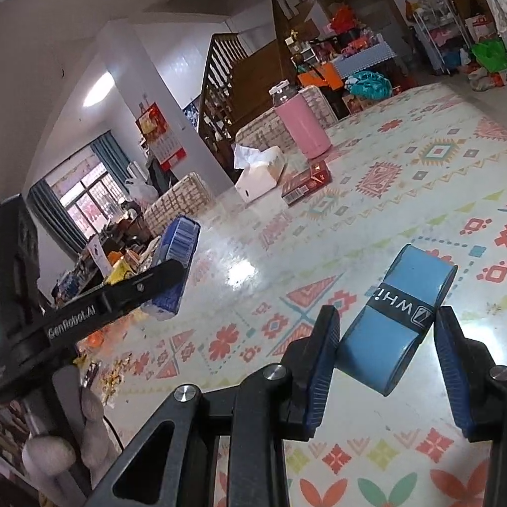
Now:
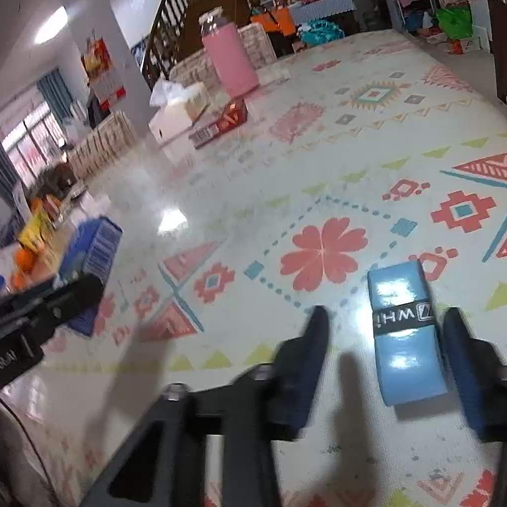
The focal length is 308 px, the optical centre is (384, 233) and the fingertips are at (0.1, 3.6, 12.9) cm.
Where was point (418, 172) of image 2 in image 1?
[482, 212]
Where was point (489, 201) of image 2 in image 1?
out of view
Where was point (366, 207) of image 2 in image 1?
[449, 240]
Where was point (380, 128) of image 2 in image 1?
[449, 180]
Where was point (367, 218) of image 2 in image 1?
[451, 248]
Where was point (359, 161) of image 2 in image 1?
[439, 208]
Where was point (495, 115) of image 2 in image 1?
out of view
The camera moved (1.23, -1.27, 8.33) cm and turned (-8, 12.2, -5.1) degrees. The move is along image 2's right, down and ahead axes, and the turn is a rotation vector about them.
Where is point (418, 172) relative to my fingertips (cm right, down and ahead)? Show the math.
In image 1: (482, 212)
Lens distortion: small
With the camera's turn undone = (482, 212) rotated by (8, -12.2, 5.1) degrees = (418, 176)
Parallax in y = 176 − 172 = 4 px, too small to triangulate
Depth ≈ 20.6 cm
Right of the camera = (x − centre x) × depth ÷ focal length = (418 − 384) × 20.6 ÷ 308 = 2.3 cm
Down from the camera = (y − centre y) × depth ÷ focal length = (172 − 233) × 20.6 ÷ 308 = -4.1 cm
From the fingertips = (right, down, depth) − fingertips = (2.3, -4.1, 20.6) − (0.1, 3.6, 12.9) = (2.2, -7.7, 7.7) cm
Would closing now pinch that exact spot? no
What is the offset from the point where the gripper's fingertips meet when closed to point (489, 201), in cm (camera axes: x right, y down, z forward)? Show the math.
In image 1: out of view, so can't triangulate
Depth ≈ 17.3 cm
Right of the camera ≈ 6.2 cm
Down from the camera ≈ -1.9 cm
From the fingertips = (right, down, depth) − fingertips = (6.2, -1.9, 17.3) − (0.1, 3.6, 12.9) = (6.1, -5.5, 4.4) cm
Would closing now pinch that exact spot? no
